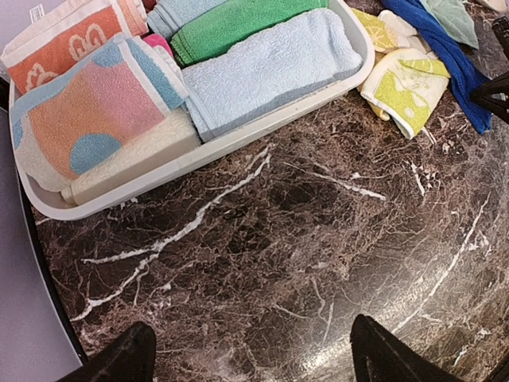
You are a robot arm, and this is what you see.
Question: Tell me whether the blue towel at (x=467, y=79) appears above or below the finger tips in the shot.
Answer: above

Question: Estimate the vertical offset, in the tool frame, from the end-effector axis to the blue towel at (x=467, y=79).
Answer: 120 millimetres up

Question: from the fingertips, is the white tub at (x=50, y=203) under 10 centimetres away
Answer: no

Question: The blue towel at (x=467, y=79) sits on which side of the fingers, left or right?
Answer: right

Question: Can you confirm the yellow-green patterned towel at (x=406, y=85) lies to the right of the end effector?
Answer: yes

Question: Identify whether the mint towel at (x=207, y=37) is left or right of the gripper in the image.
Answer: left

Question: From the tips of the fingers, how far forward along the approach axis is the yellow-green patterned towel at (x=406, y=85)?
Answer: 241 millimetres

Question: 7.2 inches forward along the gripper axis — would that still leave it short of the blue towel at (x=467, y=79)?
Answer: yes

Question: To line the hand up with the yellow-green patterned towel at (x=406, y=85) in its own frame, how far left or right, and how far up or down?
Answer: 187 millimetres right, 93 millimetres up

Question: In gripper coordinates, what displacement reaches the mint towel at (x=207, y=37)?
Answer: 42 millimetres left, 128 millimetres up, 209 millimetres forward

